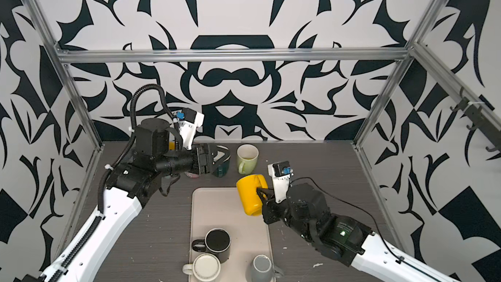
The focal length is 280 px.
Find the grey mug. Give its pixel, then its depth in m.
(263, 270), 0.776 m
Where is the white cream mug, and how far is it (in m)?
(206, 268), 0.803 m
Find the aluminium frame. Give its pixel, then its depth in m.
(62, 56), 0.949 m
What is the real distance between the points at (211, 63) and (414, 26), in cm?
67.5
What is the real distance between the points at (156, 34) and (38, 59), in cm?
38.8
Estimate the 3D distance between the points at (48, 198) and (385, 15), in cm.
124.5
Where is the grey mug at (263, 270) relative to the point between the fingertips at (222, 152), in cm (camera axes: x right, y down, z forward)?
11.9, 32.8, 8.3
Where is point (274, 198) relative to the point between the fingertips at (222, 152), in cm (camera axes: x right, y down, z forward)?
12.1, 11.1, -5.7
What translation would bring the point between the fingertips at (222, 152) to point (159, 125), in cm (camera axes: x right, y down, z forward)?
-12.5, -4.3, -15.2
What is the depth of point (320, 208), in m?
0.520
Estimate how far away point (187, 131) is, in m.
0.629
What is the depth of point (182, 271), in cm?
83.5
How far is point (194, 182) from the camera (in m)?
1.105
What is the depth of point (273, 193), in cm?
63.9
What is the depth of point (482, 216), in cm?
68.5
